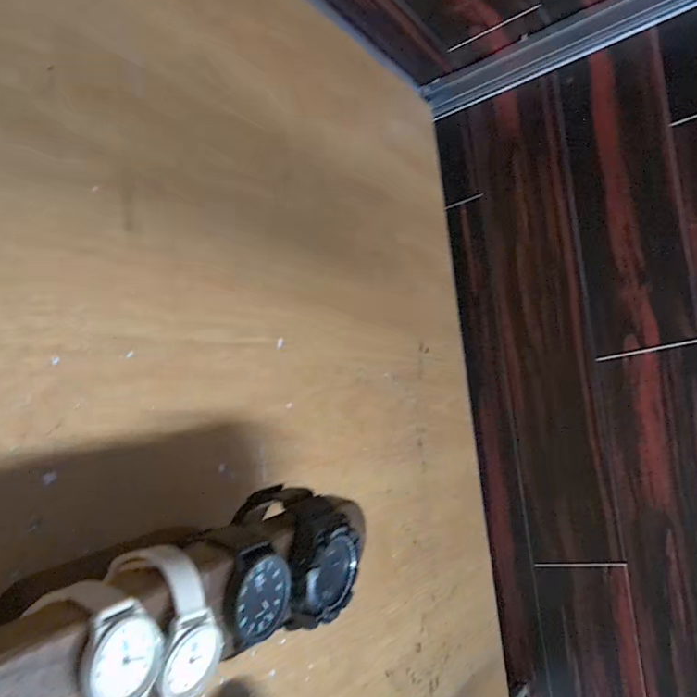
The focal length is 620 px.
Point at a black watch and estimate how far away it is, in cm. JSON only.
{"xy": [259, 592], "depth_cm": 29.9}
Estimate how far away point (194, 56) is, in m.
0.444
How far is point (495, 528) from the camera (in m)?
0.802
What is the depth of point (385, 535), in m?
0.577
